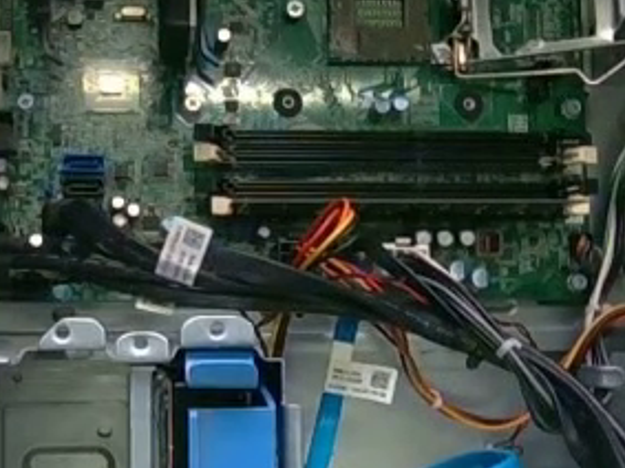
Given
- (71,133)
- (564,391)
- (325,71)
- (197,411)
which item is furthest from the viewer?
(325,71)

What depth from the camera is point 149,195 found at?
0.346 metres

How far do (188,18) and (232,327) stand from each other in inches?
5.05

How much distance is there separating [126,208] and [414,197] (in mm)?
113

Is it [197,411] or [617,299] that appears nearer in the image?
[197,411]

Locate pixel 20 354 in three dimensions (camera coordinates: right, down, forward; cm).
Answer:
(-6.8, 2.8, 19.6)

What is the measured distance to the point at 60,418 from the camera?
0.341 m

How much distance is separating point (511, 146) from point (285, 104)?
0.092m

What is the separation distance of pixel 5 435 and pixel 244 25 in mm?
193

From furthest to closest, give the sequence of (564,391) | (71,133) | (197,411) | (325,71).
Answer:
(325,71), (71,133), (564,391), (197,411)

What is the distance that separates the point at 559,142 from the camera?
369mm

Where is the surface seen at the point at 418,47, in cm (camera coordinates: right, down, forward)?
(4.2, -7.5, 37.3)

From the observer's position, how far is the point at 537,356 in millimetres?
307

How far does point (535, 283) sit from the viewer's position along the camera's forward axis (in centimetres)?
37.5

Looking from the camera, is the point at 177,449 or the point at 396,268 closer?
the point at 177,449

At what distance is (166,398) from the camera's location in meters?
0.208

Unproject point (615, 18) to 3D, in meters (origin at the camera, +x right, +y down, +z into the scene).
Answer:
(0.115, -0.083, 0.365)

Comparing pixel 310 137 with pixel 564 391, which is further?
pixel 310 137

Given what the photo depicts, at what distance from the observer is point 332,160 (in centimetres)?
35.6

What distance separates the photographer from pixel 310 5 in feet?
1.211

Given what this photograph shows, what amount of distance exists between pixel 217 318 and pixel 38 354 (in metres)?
0.044

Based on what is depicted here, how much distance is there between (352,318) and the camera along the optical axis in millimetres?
306

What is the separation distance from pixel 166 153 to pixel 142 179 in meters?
0.014
